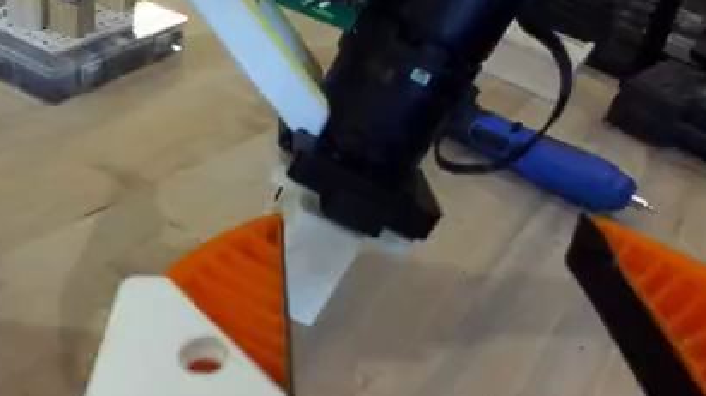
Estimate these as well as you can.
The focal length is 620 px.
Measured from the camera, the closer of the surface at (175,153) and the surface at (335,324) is the surface at (335,324).
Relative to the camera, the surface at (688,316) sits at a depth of 13.5 cm.
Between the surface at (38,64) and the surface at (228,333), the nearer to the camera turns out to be the surface at (228,333).
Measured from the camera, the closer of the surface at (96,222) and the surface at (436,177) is the surface at (96,222).
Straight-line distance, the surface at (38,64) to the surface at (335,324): 32.4 cm.
